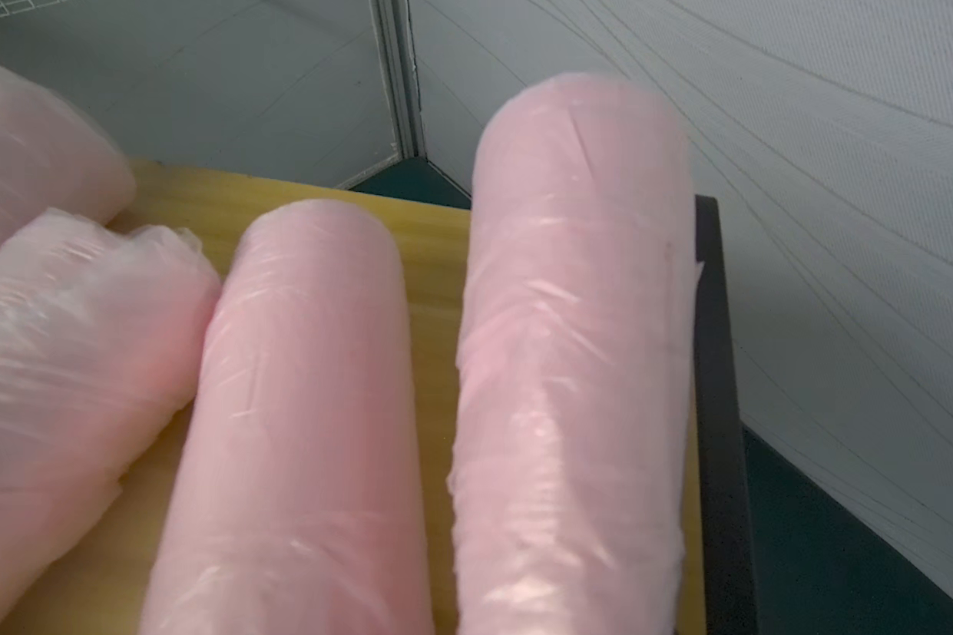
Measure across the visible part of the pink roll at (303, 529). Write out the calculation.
Physical span ≈ 5.2 cm
Endpoints: (172, 498), (426, 558)
Apparent span = √((426 − 172)² + (558 − 498)²) = 261 px
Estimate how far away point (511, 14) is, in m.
0.540
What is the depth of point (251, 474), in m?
0.104
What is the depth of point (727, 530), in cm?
14.2
